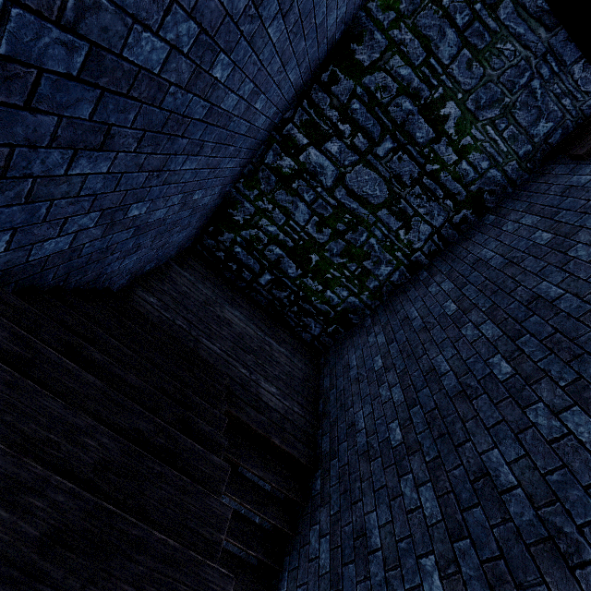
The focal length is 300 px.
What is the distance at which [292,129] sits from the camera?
541 cm

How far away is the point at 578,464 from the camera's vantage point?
2236 millimetres

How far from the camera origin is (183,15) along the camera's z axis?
167cm

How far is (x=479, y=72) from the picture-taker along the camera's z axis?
4805 mm

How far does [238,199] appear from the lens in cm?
602

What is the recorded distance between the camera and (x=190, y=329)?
483 cm

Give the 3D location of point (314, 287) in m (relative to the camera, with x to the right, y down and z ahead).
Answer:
(0.42, -0.18, 6.63)

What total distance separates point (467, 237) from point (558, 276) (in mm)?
2291

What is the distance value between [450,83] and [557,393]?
4943 millimetres

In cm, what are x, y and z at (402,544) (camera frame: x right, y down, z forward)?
(103, 241, 286)

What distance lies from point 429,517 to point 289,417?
256cm

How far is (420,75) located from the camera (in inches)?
193

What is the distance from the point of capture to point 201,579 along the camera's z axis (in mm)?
1133

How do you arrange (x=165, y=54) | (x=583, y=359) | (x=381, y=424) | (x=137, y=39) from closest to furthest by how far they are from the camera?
(x=137, y=39)
(x=165, y=54)
(x=583, y=359)
(x=381, y=424)

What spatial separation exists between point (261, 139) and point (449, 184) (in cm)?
354

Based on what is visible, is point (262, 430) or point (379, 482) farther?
point (262, 430)

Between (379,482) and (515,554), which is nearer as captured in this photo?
(515,554)

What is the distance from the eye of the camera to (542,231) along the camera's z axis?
4156 millimetres

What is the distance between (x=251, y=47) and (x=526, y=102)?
16.1 ft

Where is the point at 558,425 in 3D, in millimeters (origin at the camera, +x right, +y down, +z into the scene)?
(2226, 1099, 2504)

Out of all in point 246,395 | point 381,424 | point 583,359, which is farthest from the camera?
point 246,395

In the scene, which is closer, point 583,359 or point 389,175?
point 583,359

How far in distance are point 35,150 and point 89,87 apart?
415 millimetres
